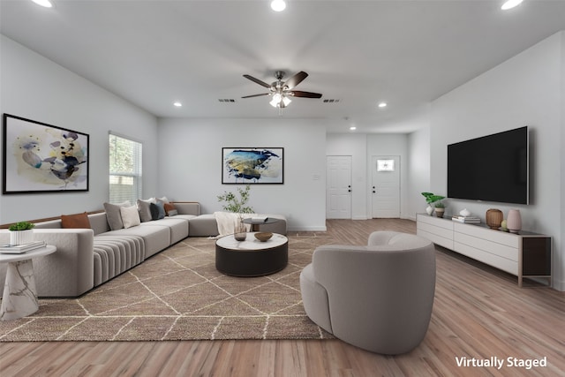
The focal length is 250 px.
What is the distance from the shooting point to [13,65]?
2.87 m

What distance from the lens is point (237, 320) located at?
6.85ft

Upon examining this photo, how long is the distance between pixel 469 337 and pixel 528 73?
126 inches

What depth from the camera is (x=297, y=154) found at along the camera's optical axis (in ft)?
20.2

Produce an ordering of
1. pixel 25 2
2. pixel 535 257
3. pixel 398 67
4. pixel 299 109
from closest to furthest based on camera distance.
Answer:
pixel 25 2
pixel 535 257
pixel 398 67
pixel 299 109

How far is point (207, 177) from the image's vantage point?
6.19m

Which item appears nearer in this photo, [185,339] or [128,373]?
[128,373]

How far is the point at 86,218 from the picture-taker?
10.8 feet

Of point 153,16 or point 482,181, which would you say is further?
point 482,181

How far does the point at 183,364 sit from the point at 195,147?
5.29 metres

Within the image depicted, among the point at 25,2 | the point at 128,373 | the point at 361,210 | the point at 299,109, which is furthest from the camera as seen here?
the point at 361,210

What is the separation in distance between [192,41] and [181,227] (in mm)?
3300

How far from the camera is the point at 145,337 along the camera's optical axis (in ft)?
6.07

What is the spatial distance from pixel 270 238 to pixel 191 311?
148 cm

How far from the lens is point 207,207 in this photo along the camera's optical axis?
20.3 feet

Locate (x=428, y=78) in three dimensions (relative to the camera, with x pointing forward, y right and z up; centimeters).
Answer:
(383, 224, 170)

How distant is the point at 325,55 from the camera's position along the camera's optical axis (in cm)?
314

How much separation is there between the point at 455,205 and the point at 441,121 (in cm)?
157

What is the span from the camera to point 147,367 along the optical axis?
1.56 meters

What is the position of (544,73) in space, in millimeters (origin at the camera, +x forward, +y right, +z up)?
(2855, 2995, 1313)

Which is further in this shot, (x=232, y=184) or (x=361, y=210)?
(x=361, y=210)

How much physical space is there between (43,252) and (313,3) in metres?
3.28

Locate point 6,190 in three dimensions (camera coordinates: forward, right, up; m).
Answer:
(2.79, -3.09, -0.02)
